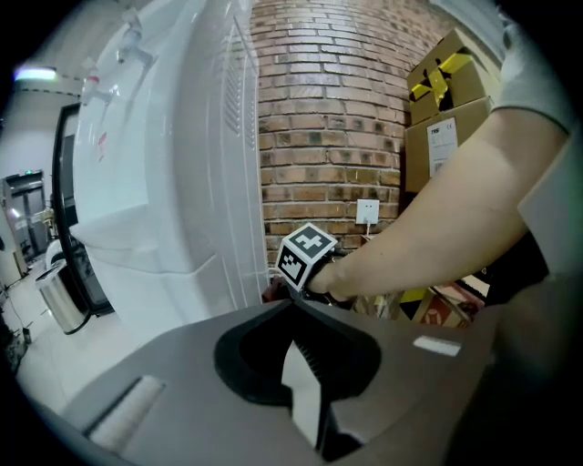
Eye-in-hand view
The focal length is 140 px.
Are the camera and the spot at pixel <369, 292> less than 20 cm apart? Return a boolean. True
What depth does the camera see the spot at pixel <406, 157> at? About 35.7 cm.
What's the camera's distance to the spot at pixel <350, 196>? About 45.4 cm.
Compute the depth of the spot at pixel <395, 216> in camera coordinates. About 45.7 cm.
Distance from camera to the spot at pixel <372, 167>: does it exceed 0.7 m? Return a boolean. False
